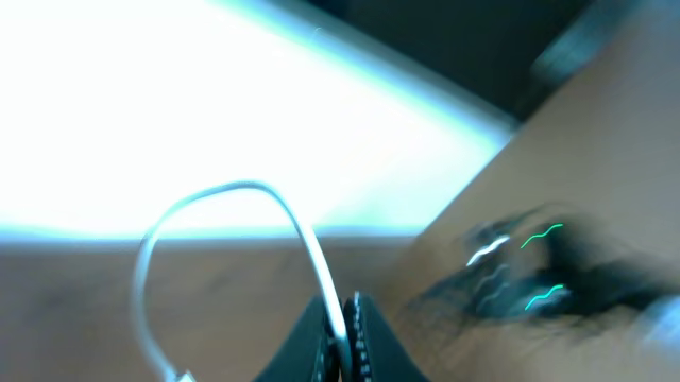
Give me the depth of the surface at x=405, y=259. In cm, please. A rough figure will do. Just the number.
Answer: 92
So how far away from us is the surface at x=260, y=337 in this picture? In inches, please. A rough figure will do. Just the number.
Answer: 20
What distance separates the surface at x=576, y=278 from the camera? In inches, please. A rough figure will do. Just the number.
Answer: 16
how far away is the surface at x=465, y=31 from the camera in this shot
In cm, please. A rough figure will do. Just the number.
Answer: 63
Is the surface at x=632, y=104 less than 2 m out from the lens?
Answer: yes
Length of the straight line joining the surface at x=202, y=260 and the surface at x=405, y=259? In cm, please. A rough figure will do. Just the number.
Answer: 54
